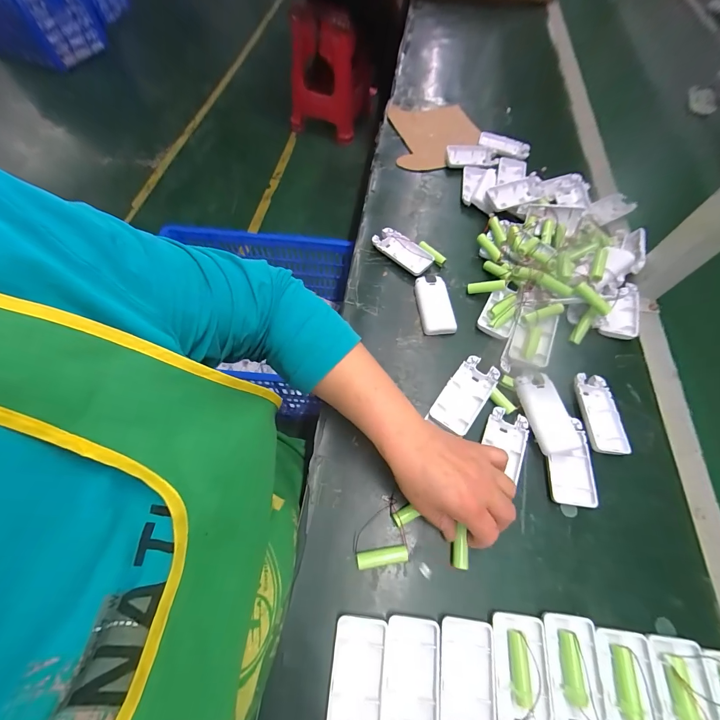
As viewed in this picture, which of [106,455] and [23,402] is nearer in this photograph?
[23,402]

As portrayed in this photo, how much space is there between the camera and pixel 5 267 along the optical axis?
0.15 meters

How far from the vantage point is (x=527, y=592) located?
0.31 metres

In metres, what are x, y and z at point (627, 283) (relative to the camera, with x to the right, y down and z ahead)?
(0.365, -0.105, 0.443)

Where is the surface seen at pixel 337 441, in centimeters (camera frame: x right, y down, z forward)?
(-2.6, 9.4, 37.3)

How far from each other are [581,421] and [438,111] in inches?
24.99

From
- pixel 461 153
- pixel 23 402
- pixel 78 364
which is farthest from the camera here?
pixel 461 153

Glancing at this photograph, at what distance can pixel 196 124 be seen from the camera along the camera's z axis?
6.017ft

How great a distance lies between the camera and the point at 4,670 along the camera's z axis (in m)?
0.13

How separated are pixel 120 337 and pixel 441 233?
1.508 feet

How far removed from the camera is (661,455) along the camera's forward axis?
37.3 cm

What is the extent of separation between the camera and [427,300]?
1.469ft

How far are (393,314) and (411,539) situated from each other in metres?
0.27

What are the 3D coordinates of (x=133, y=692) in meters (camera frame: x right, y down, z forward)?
(-0.106, 0.155, 0.152)

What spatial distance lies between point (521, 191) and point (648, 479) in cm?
43.1

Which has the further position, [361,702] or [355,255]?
[355,255]

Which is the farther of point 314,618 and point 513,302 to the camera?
point 513,302

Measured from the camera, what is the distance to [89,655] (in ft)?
0.51

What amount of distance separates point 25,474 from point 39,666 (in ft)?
0.28

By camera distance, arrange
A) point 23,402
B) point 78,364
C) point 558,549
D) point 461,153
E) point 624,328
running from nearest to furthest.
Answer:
1. point 23,402
2. point 78,364
3. point 558,549
4. point 624,328
5. point 461,153

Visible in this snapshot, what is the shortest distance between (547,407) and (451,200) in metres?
0.37

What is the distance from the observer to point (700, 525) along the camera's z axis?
34.1cm

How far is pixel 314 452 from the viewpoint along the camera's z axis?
36.6 cm
